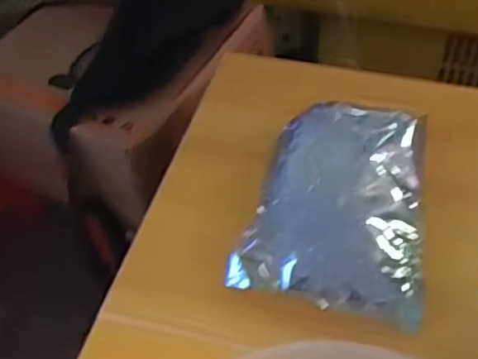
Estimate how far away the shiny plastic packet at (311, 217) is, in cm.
45.4
